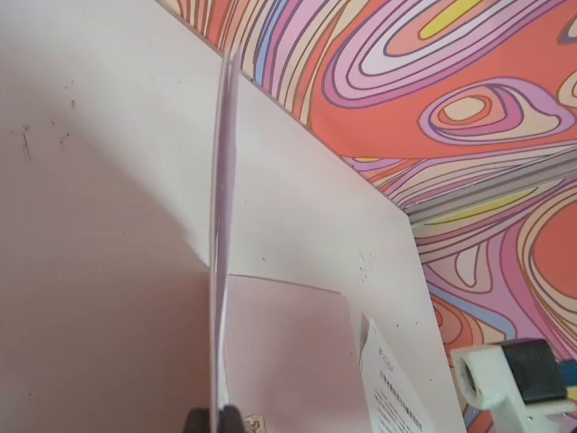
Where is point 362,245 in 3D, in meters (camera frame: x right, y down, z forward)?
(0.102, 0.039, 0.655)

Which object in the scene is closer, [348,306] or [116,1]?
[116,1]

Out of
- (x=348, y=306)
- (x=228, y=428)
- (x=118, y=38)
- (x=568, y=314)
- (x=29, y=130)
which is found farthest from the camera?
(x=568, y=314)

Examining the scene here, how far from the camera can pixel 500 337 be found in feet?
2.829

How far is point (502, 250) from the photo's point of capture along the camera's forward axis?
2.960 feet

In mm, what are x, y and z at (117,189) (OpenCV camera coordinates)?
(-122, -18, 276)

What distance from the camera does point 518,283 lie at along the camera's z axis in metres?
0.873

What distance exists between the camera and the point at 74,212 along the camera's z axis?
240mm

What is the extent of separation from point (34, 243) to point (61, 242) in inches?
0.65

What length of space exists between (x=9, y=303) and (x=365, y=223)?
22.50 inches

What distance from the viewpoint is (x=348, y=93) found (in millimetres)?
633

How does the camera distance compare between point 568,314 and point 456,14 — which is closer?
point 456,14

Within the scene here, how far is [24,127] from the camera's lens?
8.86 inches

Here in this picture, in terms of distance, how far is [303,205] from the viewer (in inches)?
20.66

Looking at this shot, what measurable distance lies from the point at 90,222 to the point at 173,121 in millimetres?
138

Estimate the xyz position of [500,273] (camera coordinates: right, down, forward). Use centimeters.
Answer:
(38.8, 9.8, 89.2)

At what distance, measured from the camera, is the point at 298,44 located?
530 millimetres

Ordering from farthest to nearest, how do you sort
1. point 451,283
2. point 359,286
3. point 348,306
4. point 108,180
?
1. point 451,283
2. point 359,286
3. point 348,306
4. point 108,180

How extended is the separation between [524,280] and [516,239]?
0.073 m

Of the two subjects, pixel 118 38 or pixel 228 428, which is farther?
pixel 118 38

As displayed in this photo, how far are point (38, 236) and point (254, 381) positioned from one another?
20.5cm

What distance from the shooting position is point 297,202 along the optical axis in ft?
1.691

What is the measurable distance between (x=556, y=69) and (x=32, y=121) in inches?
27.90
